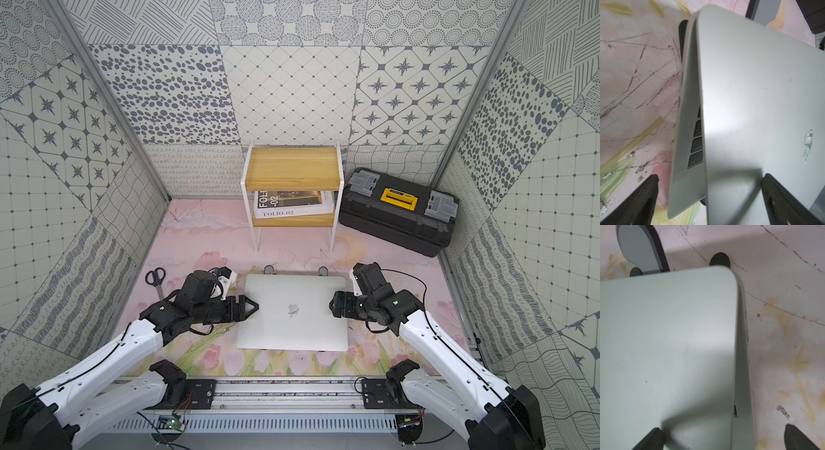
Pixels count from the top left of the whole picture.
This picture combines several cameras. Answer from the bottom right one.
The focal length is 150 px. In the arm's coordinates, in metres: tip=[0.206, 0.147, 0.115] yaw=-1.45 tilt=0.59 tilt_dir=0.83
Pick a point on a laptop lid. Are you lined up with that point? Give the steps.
Laptop lid: at (628, 336)
Where the gripper would land: (742, 409)
Gap right in the image ≈ -0.068 m
Gap up in the image ≈ 0.060 m
Image right, in the arm's axes = (cos(yaw), sin(yaw)) = (cos(-1.45), sin(-1.45)) = (0.121, -0.993)
Image up, in the arm's axes = (-sin(yaw), cos(yaw)) = (0.993, 0.121)
Move = gap right × image right + gap up × image up = -0.068 × (0.121, -0.993) + 0.060 × (0.993, 0.121) = (0.051, 0.075) m
New position = tip + move = (0.206, 0.147) + (0.051, 0.075) = (0.257, 0.222) m
Length of the move = √(0.051² + 0.075²) = 0.091 m
Lined up (within 0.02 m)? 0.091 ≥ 0.02, so no
